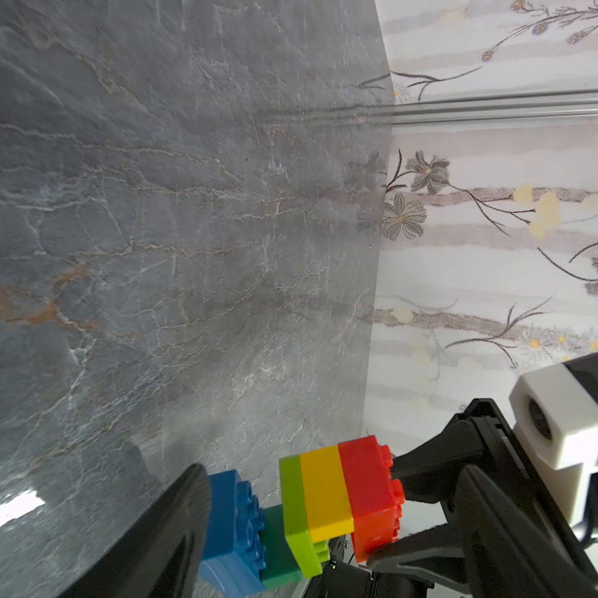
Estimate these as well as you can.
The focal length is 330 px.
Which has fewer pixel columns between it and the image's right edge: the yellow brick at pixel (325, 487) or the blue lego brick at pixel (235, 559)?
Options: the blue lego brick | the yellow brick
the yellow brick
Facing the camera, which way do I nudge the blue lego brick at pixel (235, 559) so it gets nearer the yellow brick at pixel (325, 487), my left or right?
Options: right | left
left
